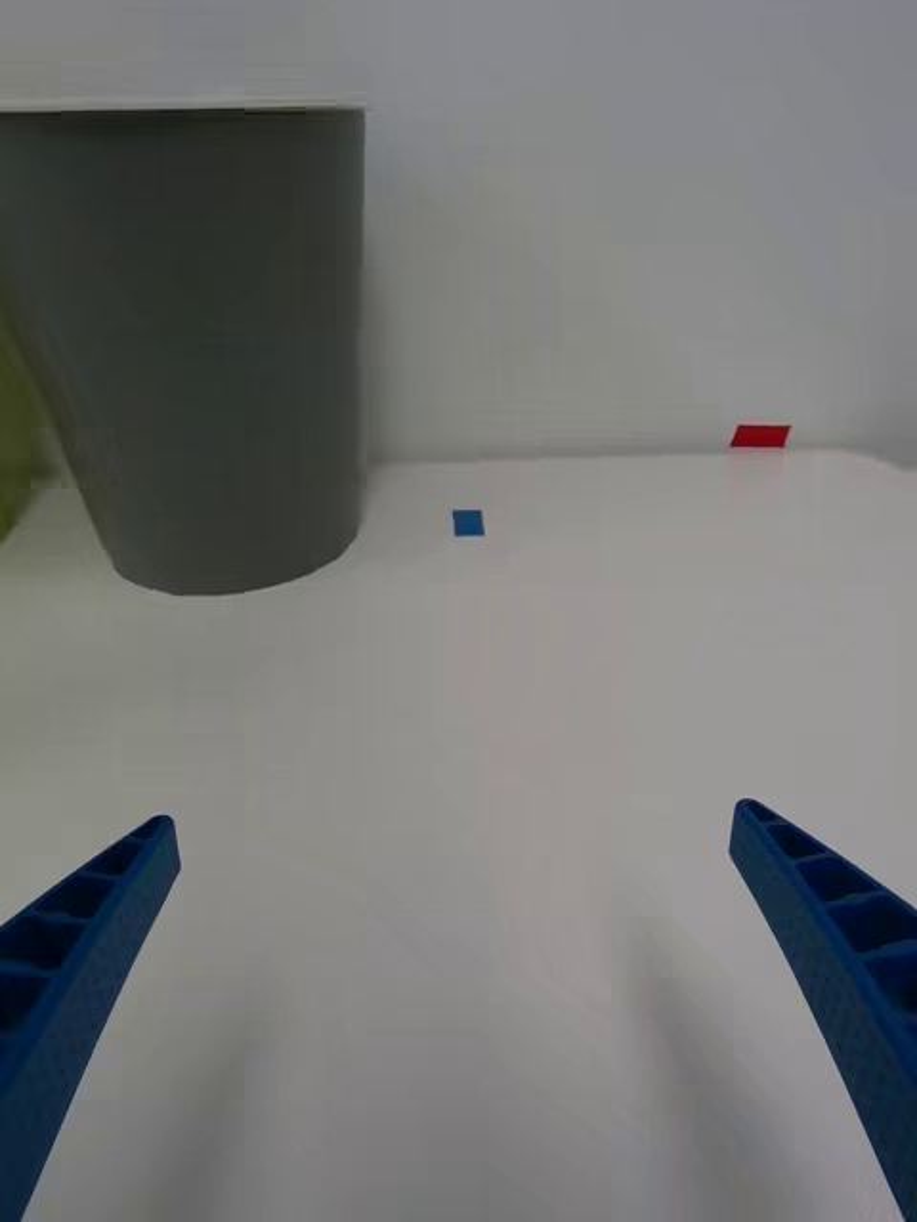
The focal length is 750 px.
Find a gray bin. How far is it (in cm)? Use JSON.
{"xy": [201, 346], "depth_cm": 33.8}
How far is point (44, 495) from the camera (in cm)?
52.8
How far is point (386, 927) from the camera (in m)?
0.248
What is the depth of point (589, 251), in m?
0.500
